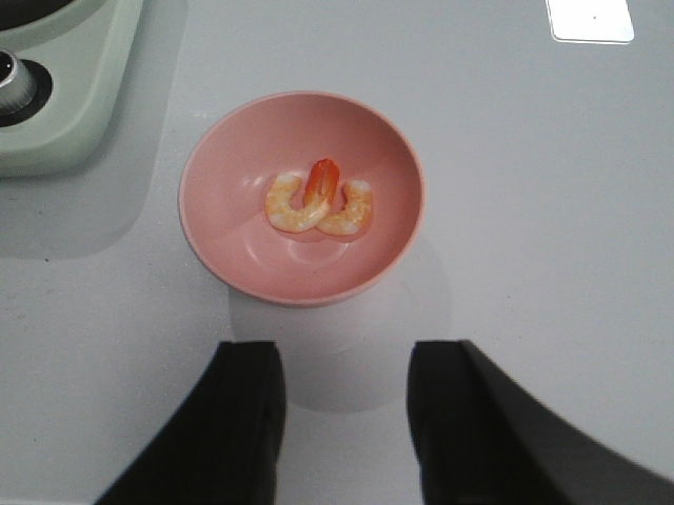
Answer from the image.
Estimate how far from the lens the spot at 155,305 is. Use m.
0.319 metres
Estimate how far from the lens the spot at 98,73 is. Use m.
0.322 metres
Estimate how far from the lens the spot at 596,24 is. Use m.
0.427 metres
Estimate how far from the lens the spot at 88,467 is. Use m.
0.279 metres
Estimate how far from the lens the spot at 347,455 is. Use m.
0.282 metres
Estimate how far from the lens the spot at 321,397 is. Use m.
0.295 metres
